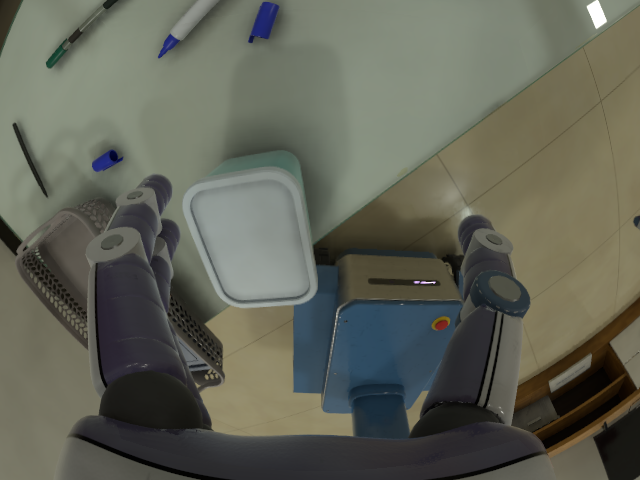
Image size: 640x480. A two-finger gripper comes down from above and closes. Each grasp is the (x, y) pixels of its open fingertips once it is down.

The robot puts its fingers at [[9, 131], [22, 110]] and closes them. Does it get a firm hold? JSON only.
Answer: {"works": false, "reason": "slips"}

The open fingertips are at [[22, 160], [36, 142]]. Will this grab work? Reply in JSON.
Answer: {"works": true}

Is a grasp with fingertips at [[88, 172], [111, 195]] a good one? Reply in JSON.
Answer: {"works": false, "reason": "misses"}

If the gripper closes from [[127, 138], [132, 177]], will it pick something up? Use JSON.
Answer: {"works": false, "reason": "misses"}

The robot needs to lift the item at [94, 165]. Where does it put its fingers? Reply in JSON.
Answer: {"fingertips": [[105, 142], [117, 172]]}

